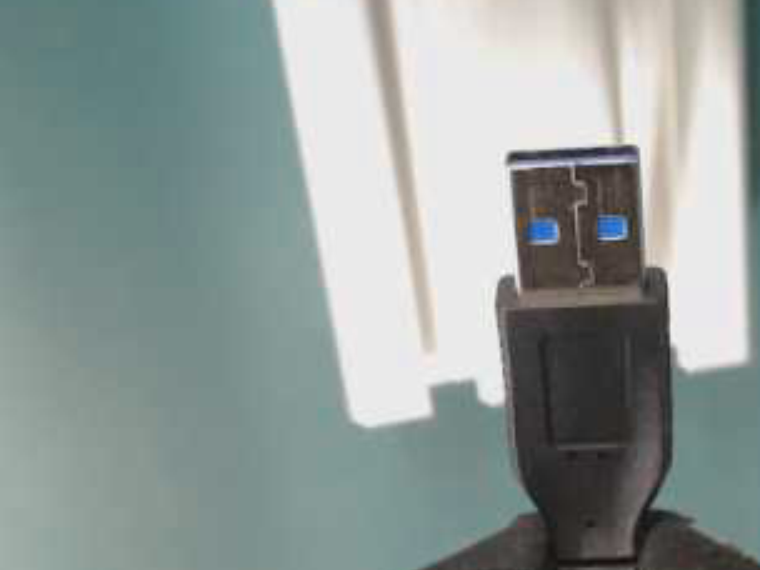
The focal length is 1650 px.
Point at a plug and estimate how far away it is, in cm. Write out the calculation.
Position in the image: (583, 318)
Edges: (505, 388), (669, 380)
Span in the image = √((669 - 505)² + (388 - 380)²) = 164 px
Actual span ≈ 1.6 cm
Distance = focal length · actual span / span in the image = 1650 · 1.6 / 164 = 16.1 cm
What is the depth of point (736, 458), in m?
0.281
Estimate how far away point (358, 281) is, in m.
0.230
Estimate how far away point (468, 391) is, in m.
0.260
